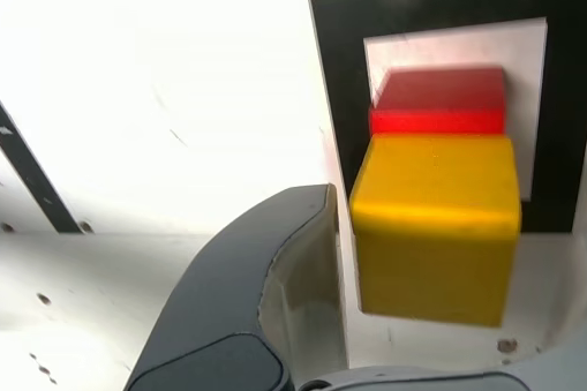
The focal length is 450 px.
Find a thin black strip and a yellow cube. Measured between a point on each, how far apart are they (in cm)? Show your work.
Thin black strip: at (62, 218), depth ≈ 26.8 cm
Yellow cube: at (434, 196), depth ≈ 11.2 cm
Difference across the image ≈ 18.7 cm
Depth difference = 26.8 - 11.2 = 15.6 cm
Distance = √(difference across the image² + depth difference²) = √(18.7² + 15.6²) = 24.4 cm
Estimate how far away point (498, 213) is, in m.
0.10
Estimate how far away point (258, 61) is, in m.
0.18
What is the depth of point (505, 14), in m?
0.15
